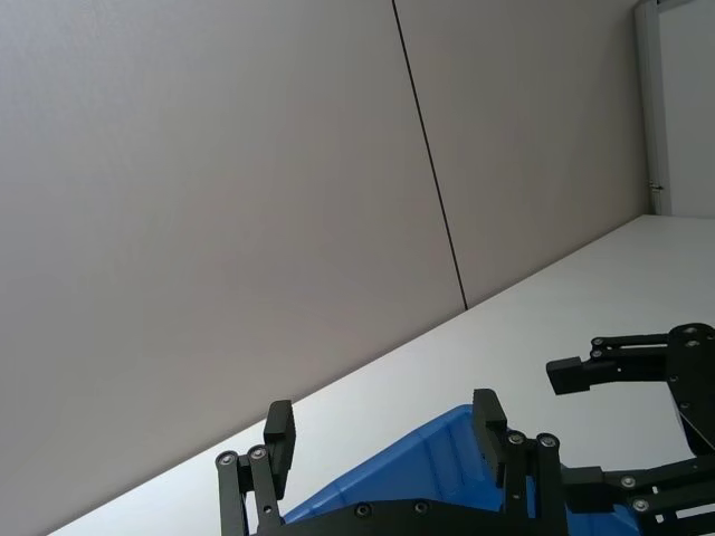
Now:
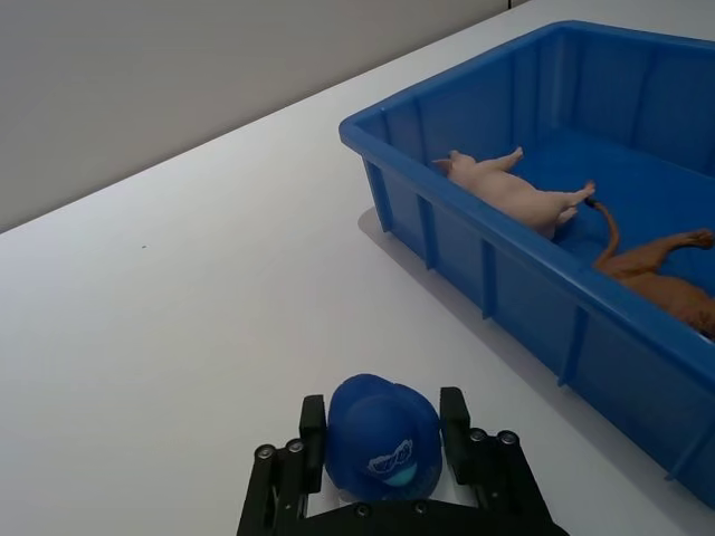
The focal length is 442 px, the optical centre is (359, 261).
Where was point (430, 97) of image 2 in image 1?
[354, 492]
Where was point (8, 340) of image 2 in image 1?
out of view
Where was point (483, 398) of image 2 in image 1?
out of view
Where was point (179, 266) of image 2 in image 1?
out of view
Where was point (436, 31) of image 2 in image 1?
[405, 334]
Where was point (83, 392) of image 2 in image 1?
out of view
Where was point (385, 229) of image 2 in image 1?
out of view
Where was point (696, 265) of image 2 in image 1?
out of view
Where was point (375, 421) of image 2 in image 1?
out of view
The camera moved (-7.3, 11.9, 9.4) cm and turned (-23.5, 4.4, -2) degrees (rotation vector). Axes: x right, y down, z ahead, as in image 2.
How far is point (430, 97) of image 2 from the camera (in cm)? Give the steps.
Same point in image 1: (354, 492)
Lens distortion: small
With the camera's turn undone = (354, 492) rotated by (23.5, -4.4, 2) degrees = (318, 292)
Shift in y = 292 − 97 = 195 px
Pixels from centre = 292 − 261 = 31 px
Depth = (focal length × move down − pixels from centre × move ahead) ÷ shift = (442 × 11.9 − 31 × 9.4) ÷ 195 = (5259.8 − 291.4) ÷ 195 = 4968.4 ÷ 195 = 25.5 cm
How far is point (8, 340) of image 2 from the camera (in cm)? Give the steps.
Same point in image 1: out of view, so can't triangulate
Estimated depth ≈ 25.9 cm
